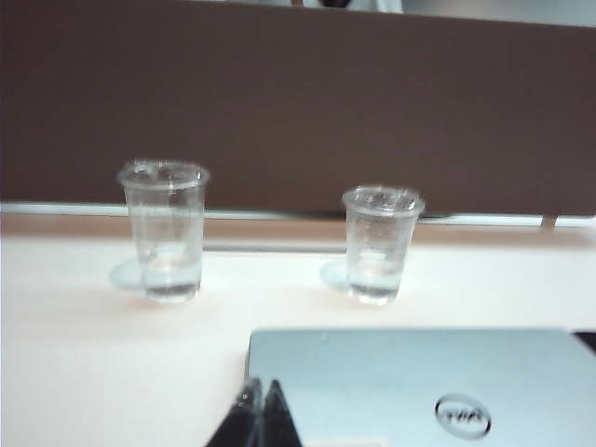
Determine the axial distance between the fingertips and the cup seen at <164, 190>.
Roughly 12.8 inches ahead of the tips.
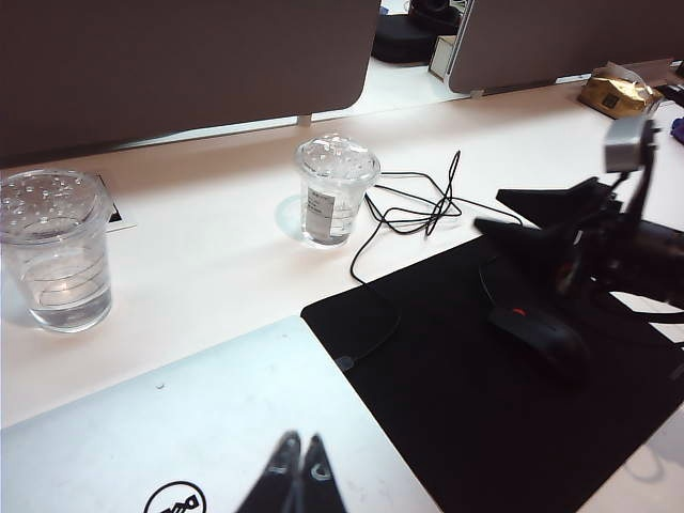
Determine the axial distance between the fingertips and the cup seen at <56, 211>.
Roughly 11.1 inches ahead of the tips.
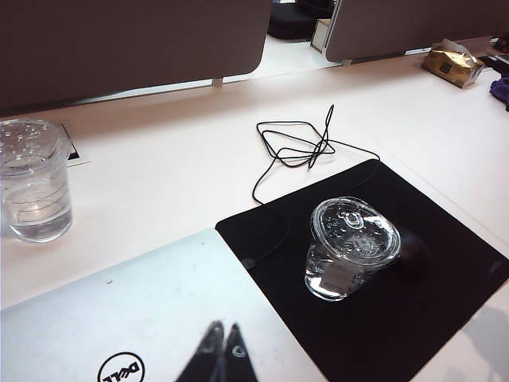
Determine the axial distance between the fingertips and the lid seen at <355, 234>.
Roughly 9.9 inches ahead of the tips.
